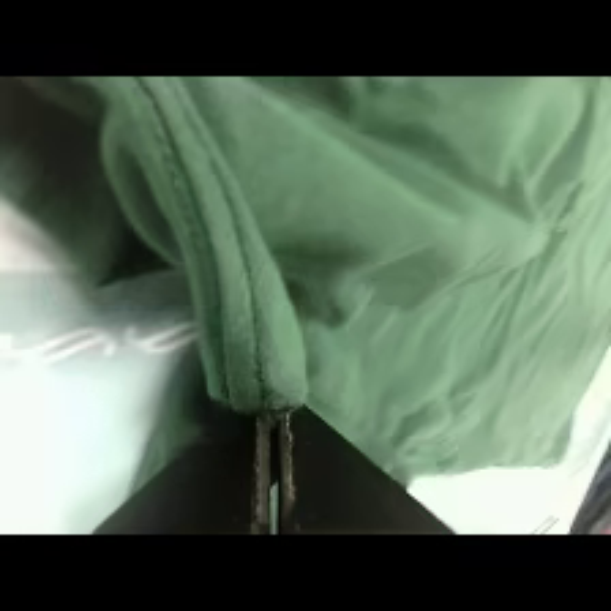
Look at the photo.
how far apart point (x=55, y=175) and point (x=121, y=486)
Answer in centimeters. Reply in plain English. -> About 9.8 cm apart.
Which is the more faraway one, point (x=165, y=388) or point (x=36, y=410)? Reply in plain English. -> point (x=165, y=388)
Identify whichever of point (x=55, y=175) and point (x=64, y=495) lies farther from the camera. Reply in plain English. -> My answer is point (x=64, y=495).
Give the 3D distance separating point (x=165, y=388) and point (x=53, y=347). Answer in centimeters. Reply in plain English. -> Somewhere around 4.1 cm.
